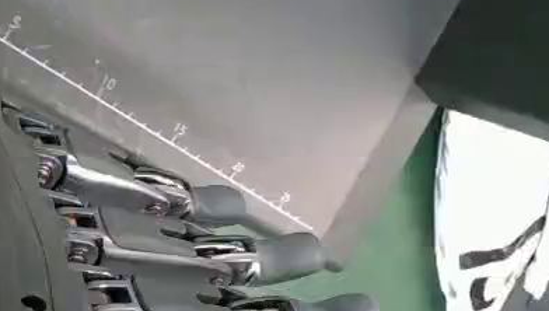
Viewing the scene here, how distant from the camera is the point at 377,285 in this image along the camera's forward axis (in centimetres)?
56.8

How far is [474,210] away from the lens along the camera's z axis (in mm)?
536

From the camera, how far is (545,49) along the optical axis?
38.5cm

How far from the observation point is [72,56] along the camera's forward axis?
0.889 ft

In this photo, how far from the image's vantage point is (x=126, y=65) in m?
0.289

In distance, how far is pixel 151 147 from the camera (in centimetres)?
31.6

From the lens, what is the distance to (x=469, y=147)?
50.3 centimetres

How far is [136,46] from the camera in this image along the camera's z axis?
289 millimetres

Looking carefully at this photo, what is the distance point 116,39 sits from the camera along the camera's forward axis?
28.2cm

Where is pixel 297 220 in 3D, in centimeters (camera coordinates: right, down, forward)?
(1.6, 4.3, 40.8)
